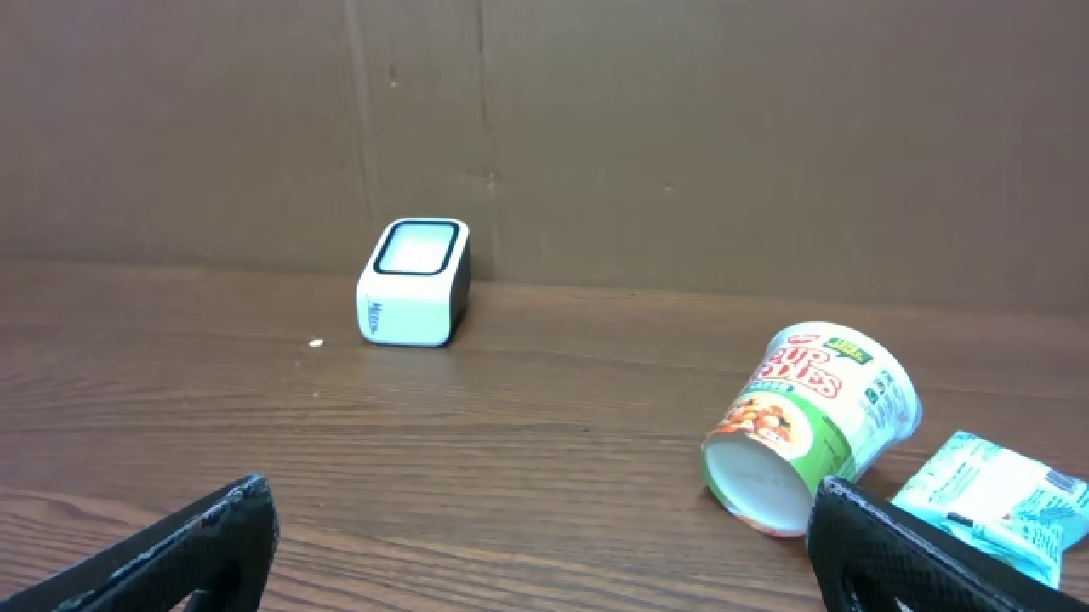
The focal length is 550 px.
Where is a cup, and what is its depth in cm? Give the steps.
Location: (826, 407)
Edges: (720, 498), (882, 349)
Size in the image = √((882 - 720)² + (498 - 349)²) = 220 px
Actual size ≈ 12.9 cm
Distance from the camera = focal length · actual size / size in the image = 550 · 12.9 / 220 = 32.2 cm
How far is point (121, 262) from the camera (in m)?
0.743
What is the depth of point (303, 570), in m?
0.298
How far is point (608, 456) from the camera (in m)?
0.376
